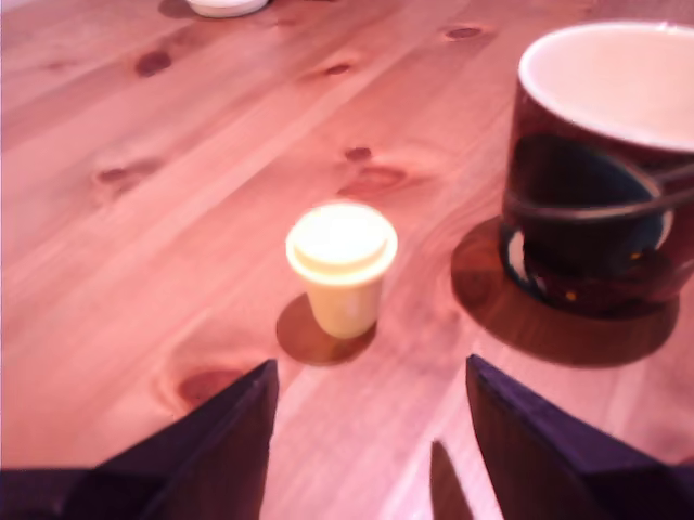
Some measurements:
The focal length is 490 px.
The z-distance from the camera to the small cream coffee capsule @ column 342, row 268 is 6 inches.
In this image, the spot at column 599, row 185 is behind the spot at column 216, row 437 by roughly 2 inches.
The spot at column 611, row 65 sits 7 inches from the camera.
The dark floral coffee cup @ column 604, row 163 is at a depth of 5 inches.
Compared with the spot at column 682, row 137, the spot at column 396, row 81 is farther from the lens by 6 inches.
